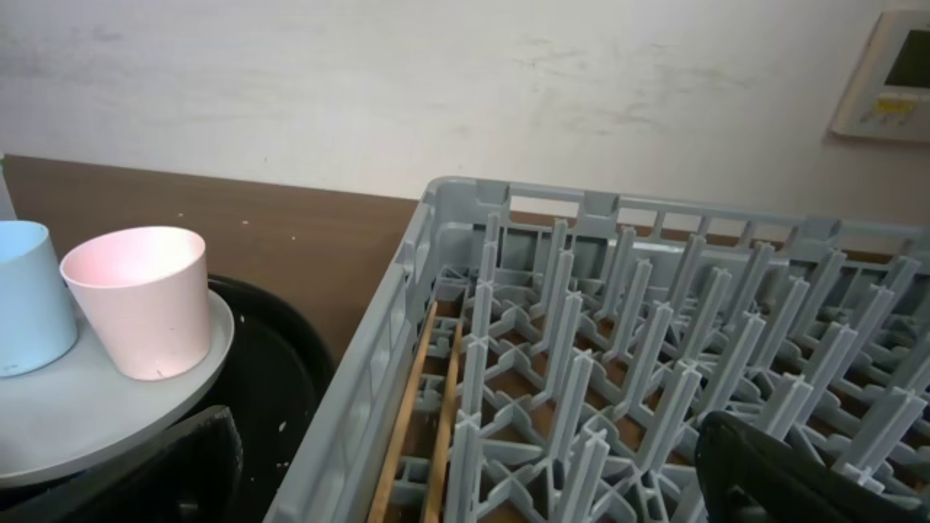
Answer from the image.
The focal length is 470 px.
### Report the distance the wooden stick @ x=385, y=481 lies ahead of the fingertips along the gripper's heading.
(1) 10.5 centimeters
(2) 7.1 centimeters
1

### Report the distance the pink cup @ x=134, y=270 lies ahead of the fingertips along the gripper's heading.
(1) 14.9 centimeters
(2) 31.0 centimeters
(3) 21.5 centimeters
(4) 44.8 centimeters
3

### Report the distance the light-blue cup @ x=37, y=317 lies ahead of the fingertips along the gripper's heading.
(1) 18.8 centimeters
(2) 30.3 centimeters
1

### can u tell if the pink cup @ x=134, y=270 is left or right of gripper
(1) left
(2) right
1

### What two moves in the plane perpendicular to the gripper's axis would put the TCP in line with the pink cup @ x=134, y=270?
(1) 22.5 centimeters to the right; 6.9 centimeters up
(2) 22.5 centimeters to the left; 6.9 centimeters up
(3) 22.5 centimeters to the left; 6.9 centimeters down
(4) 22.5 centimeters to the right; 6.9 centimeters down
3

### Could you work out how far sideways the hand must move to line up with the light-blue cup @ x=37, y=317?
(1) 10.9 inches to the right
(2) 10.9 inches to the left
2

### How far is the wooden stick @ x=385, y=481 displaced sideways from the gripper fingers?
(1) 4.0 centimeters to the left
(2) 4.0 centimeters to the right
1

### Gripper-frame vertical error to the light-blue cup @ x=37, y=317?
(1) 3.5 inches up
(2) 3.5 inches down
2

